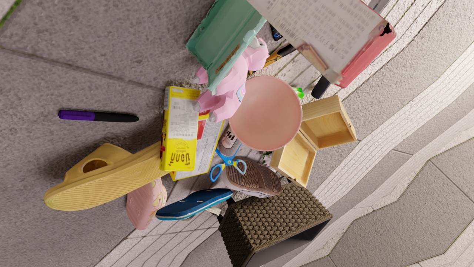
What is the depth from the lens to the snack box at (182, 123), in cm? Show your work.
Edges: (183, 87), (176, 171)
True size across the view: about 15.0 cm
Apparent size = sqrt((183 - 176)^2 + (171 - 87)^2) = 84 px
Focal length: about 340 px
Depth = focal length * true size / apparent size = 340 * 15.0 / 84 = 60.7 cm
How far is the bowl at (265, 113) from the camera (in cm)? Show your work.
Edges: (265, 75), (265, 151)
True size across the view: about 15.8 cm
Apparent size = 151 - 75 = 76 px
Depth = focal length * true size / apparent size = 340 * 15.8 / 76 = 70.7 cm
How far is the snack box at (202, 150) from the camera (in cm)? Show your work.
Edges: (208, 110), (173, 180)
True size across the view: about 16.8 cm
Apparent size = sqrt((208 - 173)^2 + (180 - 110)^2) = 78 px
Depth = focal length * true size / apparent size = 340 * 16.8 / 78 = 73.2 cm
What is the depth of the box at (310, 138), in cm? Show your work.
Edges: (270, 166), (341, 102)
True size across the view: about 26.4 cm
Apparent size = sqrt((341 - 270)^2 + (166 - 102)^2) = 96 px
Depth = focal length * true size / apparent size = 340 * 26.4 / 96 = 93.5 cm
